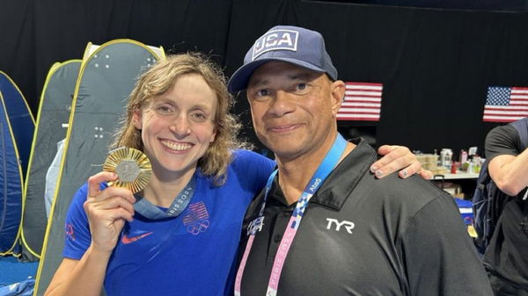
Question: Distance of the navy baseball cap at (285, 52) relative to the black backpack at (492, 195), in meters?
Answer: About 0.94 meters, straight-line.

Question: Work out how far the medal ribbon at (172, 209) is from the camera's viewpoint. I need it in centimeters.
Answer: The depth is 133 centimeters.

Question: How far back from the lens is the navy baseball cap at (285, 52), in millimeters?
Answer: I'd say 1214 millimeters.

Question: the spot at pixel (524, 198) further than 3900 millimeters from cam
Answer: no

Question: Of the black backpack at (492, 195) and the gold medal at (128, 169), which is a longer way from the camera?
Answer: the black backpack

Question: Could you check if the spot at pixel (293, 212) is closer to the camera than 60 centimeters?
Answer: no

